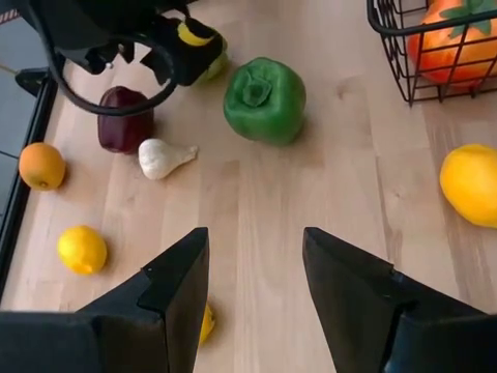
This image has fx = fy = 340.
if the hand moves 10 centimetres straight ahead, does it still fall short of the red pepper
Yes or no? Yes.
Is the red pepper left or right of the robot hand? The side of the gripper that the red pepper is on is the left.
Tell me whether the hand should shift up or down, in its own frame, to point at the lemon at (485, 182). For pointing at the lemon at (485, 182), the required vertical shift in the end effector's frame is down.
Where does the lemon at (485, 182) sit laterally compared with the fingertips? Seen from the wrist camera, the lemon at (485, 182) is offset from the fingertips by 17.4 centimetres right.
